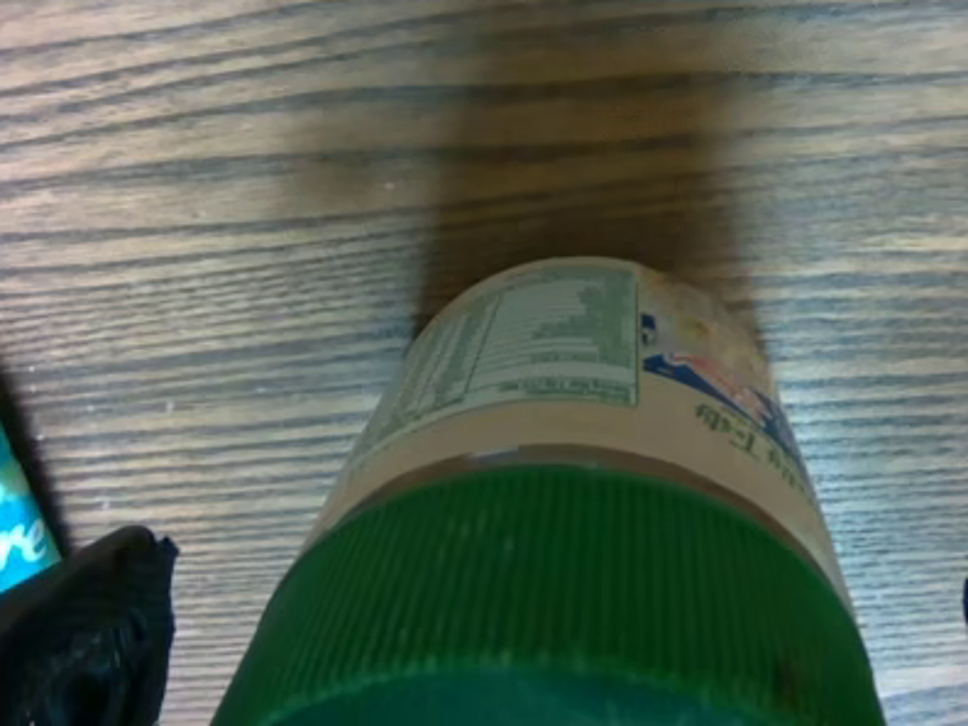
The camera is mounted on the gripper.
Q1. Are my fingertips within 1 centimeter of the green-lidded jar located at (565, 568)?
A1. Nope

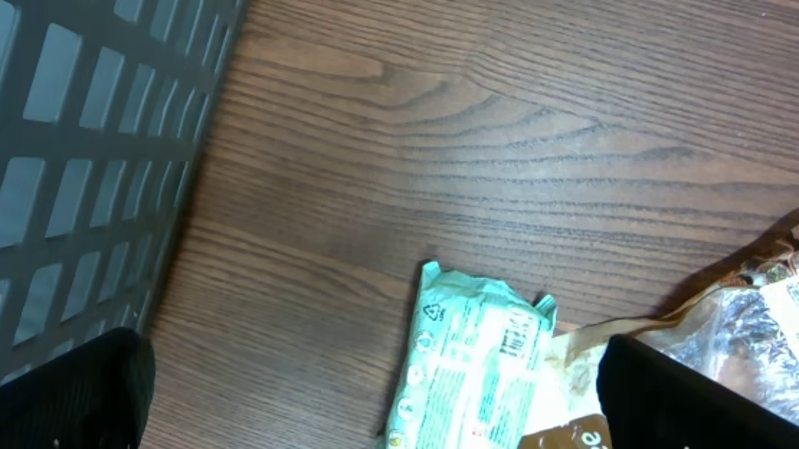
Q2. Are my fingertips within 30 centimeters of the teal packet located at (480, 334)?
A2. Yep

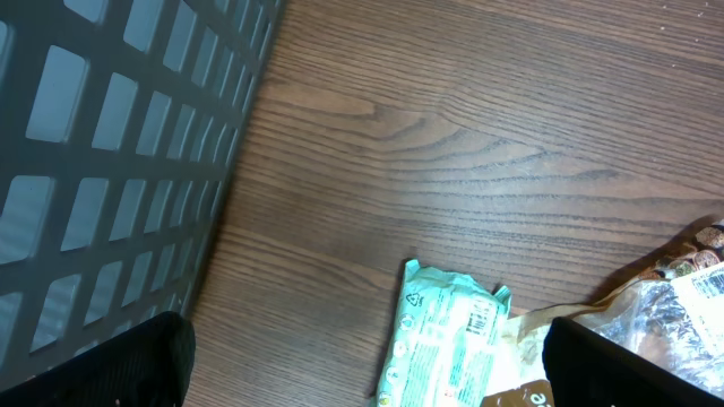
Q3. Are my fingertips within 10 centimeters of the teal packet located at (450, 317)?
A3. Nope

